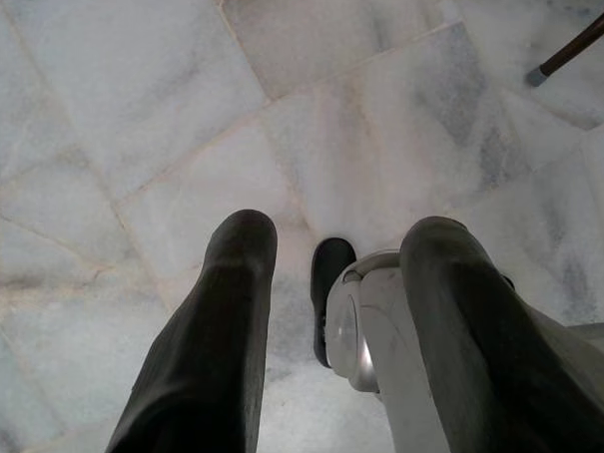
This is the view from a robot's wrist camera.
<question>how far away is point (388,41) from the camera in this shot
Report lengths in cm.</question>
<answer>Estimated at 63.8 centimeters.</answer>
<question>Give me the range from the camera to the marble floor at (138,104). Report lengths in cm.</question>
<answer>I'd estimate 63.3 centimeters.</answer>
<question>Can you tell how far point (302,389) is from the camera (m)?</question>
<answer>Depth: 0.635 meters.</answer>
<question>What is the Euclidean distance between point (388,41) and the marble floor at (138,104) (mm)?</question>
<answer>It comes to 405 millimeters.</answer>
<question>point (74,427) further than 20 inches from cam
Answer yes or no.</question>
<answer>Yes</answer>
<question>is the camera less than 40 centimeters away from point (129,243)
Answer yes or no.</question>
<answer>No</answer>
